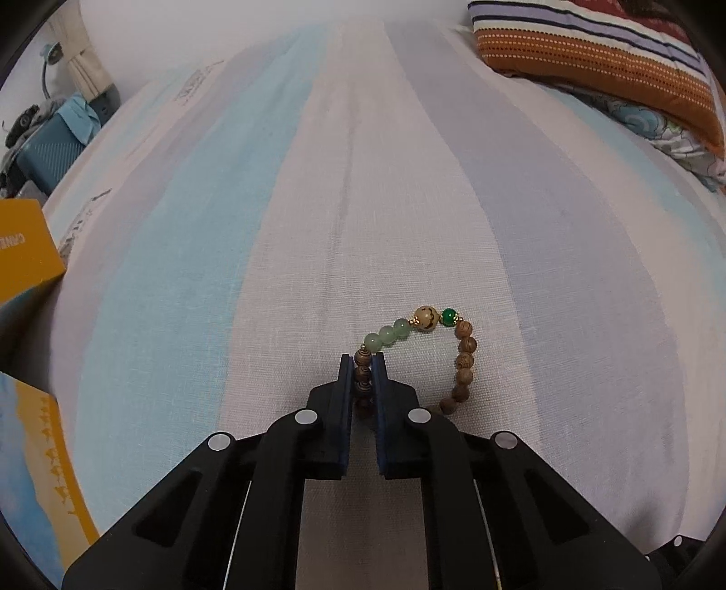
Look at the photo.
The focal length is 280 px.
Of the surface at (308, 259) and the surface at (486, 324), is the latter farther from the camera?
no
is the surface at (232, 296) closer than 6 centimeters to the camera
no
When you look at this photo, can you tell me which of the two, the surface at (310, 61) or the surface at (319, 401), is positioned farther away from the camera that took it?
the surface at (310, 61)
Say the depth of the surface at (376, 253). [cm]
around 15.6 centimeters
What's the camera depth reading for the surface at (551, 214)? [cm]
around 16.6 centimeters
